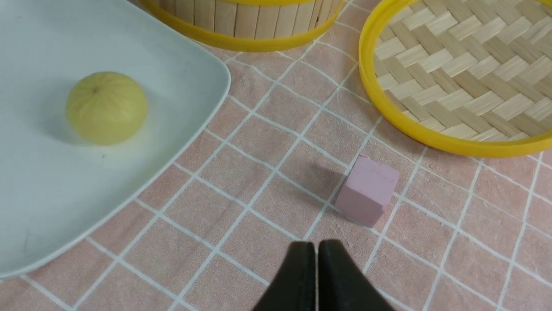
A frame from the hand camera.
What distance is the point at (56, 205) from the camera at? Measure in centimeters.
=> About 31 cm.
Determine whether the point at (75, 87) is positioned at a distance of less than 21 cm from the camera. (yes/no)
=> No.
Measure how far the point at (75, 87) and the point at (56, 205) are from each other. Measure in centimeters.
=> About 8 cm.
